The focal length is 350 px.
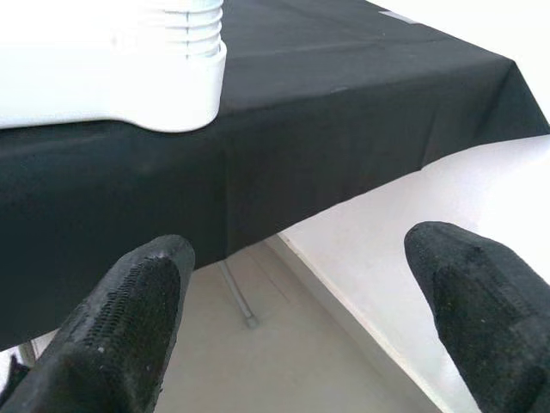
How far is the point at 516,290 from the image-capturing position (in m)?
0.064

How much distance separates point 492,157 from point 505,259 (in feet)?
1.685

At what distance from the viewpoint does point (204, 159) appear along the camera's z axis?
0.228m

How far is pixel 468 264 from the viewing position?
0.241ft

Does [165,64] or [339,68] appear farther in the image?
[339,68]

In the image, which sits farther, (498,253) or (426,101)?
(426,101)

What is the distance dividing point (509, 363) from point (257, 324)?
98.5 centimetres

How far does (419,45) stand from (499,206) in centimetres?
25.8

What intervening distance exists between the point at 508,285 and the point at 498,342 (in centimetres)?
1.1

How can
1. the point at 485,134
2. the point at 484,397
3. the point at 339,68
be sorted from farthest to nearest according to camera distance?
the point at 485,134
the point at 339,68
the point at 484,397

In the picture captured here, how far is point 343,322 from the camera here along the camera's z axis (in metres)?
0.859

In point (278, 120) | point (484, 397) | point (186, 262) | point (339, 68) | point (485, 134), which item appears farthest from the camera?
point (485, 134)

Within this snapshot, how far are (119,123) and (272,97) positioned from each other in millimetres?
117

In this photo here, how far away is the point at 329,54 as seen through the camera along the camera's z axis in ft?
1.256

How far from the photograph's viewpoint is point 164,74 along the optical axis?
0.182 m

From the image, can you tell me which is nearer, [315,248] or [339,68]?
[339,68]

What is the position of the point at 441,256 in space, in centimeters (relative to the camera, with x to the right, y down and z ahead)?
(3.8, 1.2, 8.2)

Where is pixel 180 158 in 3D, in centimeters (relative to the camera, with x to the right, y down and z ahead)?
(-6.0, -2.9, 21.7)

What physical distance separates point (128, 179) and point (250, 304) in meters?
0.893

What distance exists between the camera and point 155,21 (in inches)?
6.59

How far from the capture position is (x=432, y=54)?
433mm

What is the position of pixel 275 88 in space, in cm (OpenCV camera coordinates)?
(-0.2, -9.6, 28.5)

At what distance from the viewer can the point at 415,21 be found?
0.562 m
